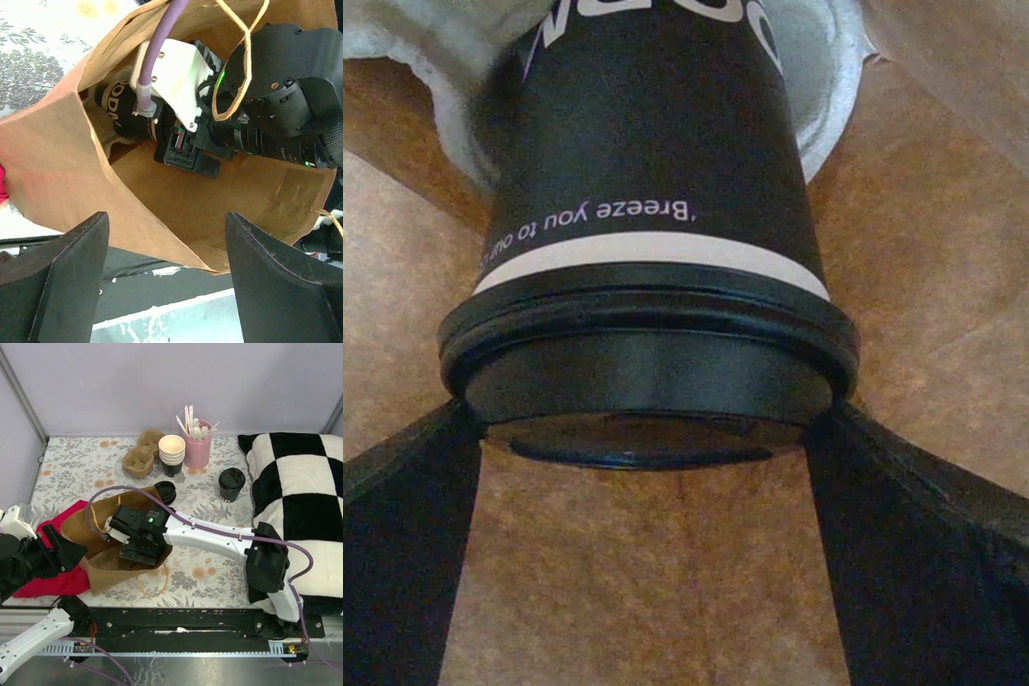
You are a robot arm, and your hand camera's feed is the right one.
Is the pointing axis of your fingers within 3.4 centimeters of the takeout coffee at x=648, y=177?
No

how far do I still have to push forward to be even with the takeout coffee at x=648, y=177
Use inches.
~0.7 inches

